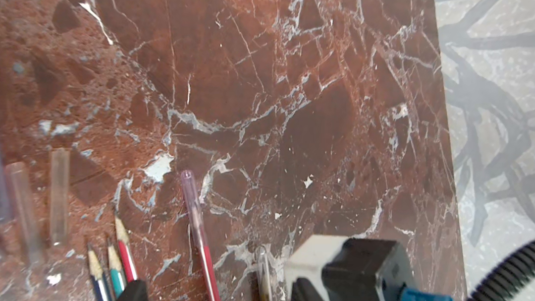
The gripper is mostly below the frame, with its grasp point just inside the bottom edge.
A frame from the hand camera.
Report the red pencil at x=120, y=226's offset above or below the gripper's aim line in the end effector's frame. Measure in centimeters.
It's 5.4 centimeters down in the gripper's frame.
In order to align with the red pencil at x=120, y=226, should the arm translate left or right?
From what I can see, left.
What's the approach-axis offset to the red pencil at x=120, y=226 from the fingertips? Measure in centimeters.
That'd be 7.8 centimeters.
